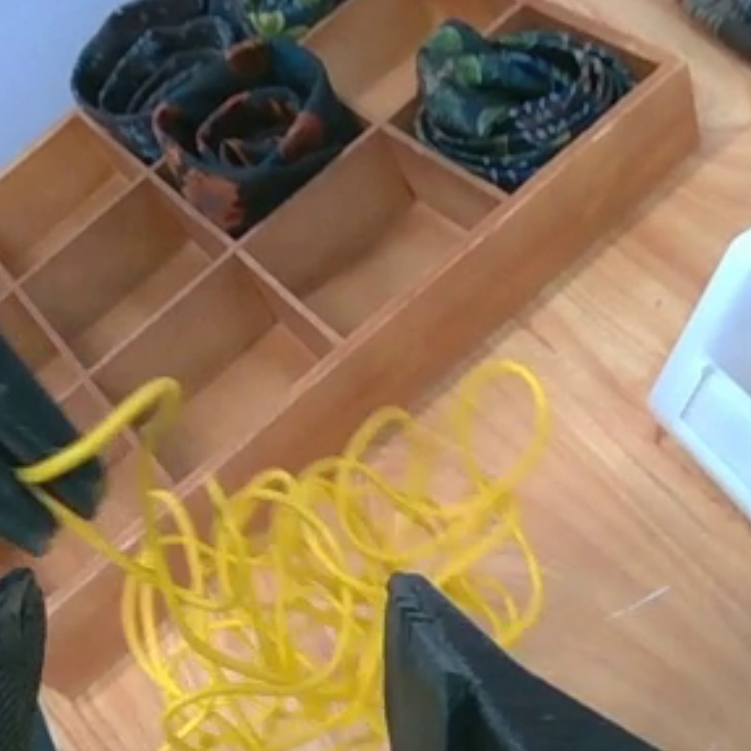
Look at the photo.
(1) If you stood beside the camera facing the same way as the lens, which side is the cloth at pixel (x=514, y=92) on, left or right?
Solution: right
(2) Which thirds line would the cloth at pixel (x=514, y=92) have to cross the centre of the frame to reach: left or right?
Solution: left
